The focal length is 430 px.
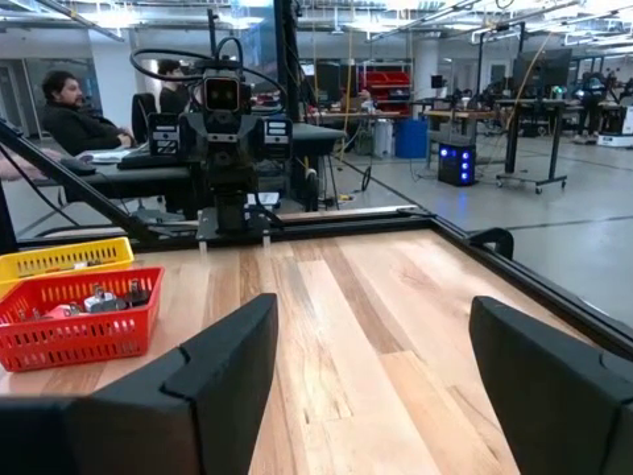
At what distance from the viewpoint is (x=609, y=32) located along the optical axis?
4.271m

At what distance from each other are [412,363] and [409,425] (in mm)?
84

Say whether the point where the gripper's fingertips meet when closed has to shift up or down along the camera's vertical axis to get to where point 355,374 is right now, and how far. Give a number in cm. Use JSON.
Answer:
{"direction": "down", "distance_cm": 10.9}

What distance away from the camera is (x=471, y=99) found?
13.945ft

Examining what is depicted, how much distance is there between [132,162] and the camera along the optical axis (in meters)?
1.071

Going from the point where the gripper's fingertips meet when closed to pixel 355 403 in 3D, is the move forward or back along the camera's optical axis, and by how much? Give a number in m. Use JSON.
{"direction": "forward", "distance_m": 0.254}

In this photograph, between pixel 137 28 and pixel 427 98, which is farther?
pixel 427 98

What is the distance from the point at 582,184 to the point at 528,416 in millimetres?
4464

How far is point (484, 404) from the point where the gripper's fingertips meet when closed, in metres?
0.302

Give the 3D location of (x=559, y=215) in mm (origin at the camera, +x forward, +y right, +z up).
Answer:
(3046, 1782, 160)

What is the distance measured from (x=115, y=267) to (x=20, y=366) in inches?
6.17

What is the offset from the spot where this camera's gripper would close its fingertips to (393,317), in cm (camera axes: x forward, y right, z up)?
(39.0, 7.5, -7.4)

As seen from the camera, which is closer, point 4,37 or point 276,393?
point 276,393

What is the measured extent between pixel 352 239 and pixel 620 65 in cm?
515.5

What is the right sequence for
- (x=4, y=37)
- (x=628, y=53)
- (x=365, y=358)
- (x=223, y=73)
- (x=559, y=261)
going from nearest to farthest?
(x=365, y=358), (x=223, y=73), (x=559, y=261), (x=4, y=37), (x=628, y=53)

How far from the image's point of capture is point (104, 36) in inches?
152.06

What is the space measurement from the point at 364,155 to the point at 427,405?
444.5 cm

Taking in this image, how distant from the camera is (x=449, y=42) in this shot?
4.371 metres

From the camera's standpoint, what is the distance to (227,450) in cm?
7.3

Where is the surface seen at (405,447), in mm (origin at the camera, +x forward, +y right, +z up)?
(313, 66, -156)

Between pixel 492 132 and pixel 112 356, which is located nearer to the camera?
pixel 112 356

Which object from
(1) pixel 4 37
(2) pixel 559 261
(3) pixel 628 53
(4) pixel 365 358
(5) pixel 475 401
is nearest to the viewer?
(5) pixel 475 401

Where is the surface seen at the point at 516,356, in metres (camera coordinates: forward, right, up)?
(0.082, 0.039, -0.023)

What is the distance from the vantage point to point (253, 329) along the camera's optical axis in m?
0.085

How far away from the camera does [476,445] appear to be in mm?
313

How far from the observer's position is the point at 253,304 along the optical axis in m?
0.100
